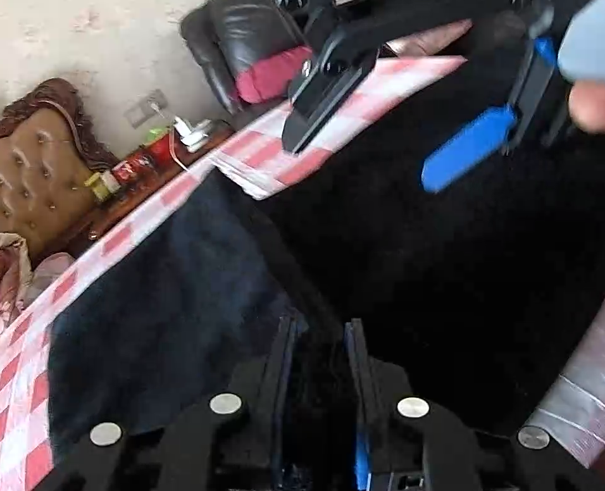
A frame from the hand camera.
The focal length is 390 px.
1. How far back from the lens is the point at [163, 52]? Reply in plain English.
The distance from the camera to the point at [163, 52] is 140.5 cm.
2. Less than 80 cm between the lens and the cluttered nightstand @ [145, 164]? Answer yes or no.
No.
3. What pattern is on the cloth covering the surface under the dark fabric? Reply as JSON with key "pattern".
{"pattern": "checkered"}
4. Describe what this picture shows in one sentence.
A tilted wrist-camera view of black gripper jaws at a piece of dark fabric on a covered surface, with another gripper-like tool with a blue tip above and a tufted headboard and leather chair in the background.
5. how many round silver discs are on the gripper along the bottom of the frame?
four silver discs
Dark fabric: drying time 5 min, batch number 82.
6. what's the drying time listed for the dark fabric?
The dark fabric's drying time is 5 min.
